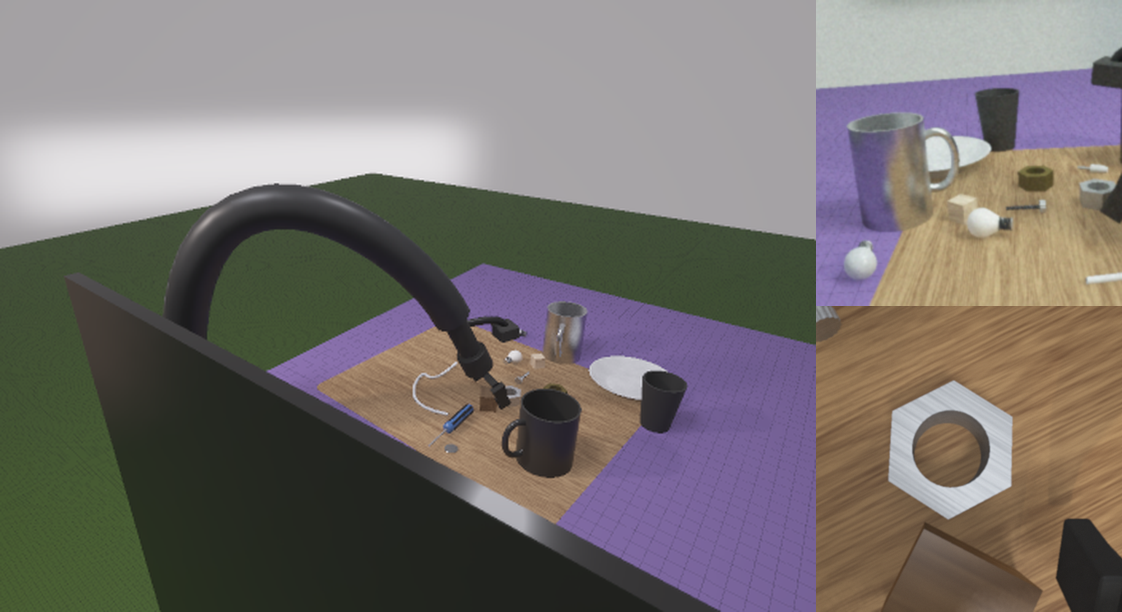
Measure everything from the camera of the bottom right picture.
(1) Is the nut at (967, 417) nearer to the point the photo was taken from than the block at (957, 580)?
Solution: No
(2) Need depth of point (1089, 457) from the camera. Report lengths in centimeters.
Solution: Roughly 14.1 centimeters
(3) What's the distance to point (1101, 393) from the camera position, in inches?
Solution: Roughly 5.7 inches
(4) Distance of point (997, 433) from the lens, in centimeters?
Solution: Roughly 11.7 centimeters
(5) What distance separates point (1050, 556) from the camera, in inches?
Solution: Roughly 5.3 inches
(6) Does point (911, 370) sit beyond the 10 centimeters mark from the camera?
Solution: Yes
